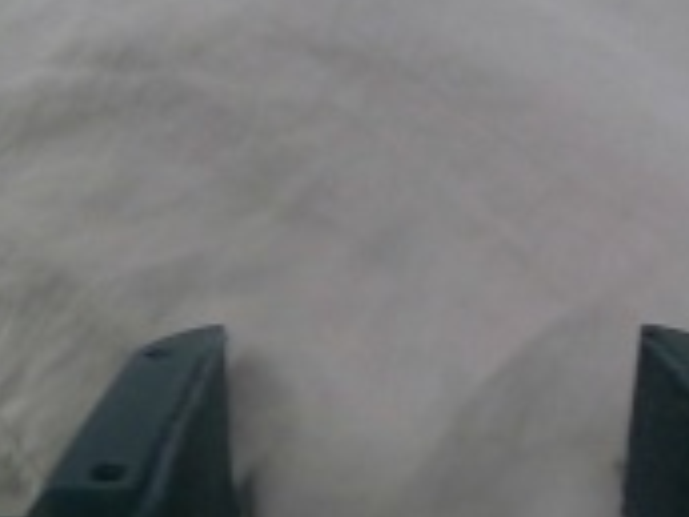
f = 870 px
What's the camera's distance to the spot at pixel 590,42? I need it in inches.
5.5 in
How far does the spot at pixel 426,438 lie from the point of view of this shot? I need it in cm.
10.1 cm
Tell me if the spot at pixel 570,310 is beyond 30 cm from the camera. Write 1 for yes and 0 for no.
0
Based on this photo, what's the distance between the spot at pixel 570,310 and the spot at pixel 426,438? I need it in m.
0.027 m
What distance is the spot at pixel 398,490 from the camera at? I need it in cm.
9.7 cm
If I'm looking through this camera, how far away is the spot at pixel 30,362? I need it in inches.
4.2 in
